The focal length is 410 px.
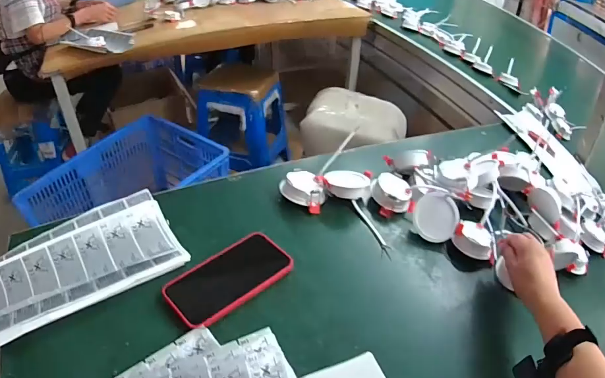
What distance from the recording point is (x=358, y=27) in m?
1.52

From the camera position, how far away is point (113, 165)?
4.814 feet

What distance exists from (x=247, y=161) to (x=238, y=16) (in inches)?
22.87

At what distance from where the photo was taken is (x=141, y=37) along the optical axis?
1.18m

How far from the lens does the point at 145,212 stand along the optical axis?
56.8 cm

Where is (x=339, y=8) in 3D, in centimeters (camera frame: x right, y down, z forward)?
(18.3, -76.3, 159.3)

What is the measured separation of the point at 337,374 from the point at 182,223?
0.33 m

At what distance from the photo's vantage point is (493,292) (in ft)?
1.74

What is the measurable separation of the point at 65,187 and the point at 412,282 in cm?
128.3

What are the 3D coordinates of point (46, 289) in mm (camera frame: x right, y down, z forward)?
(-346, 132, 458)

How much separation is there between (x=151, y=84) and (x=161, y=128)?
0.88 m

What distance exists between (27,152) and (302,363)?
1796 mm

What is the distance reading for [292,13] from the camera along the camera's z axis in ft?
4.88

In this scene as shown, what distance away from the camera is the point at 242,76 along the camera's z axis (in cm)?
238.2

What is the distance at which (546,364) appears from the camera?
0.37m

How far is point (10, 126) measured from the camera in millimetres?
1403

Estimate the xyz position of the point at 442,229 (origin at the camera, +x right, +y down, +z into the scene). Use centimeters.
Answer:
(21.3, 5.4, 58.5)
